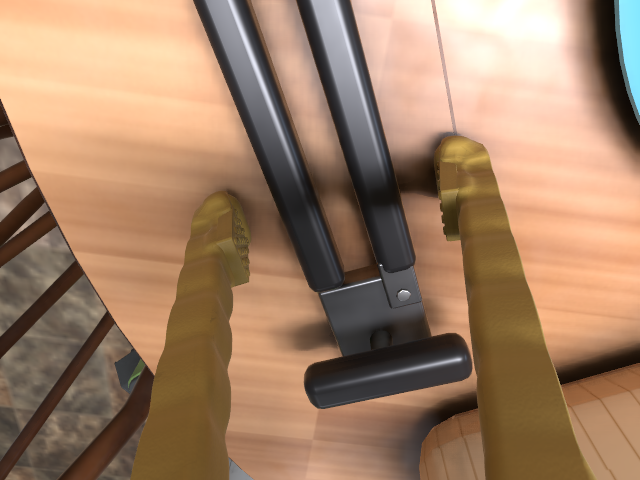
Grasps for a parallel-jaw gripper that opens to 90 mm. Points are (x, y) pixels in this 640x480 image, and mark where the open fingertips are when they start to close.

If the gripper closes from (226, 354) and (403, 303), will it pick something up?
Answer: No

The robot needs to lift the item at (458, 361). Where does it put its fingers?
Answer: [[293, 357], [477, 310]]

